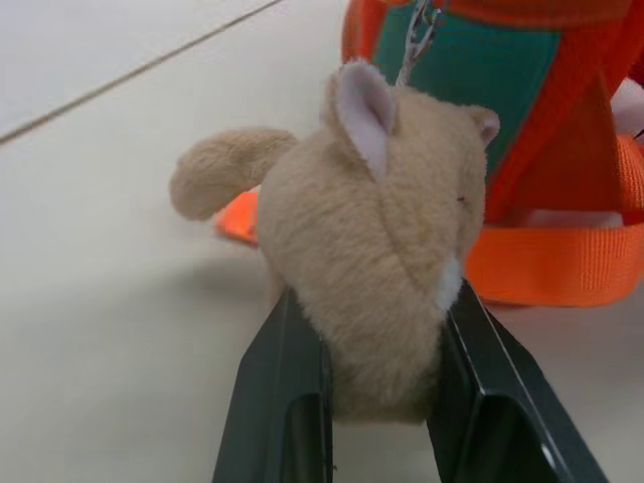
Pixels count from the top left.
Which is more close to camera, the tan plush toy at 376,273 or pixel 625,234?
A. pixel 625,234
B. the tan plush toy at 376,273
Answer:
B
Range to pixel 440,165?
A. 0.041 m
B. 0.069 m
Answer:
B
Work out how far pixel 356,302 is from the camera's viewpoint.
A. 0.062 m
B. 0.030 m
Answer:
A
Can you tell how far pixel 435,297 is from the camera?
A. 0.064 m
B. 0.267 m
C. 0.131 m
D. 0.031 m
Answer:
A
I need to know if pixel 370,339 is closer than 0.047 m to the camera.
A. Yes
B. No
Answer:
B
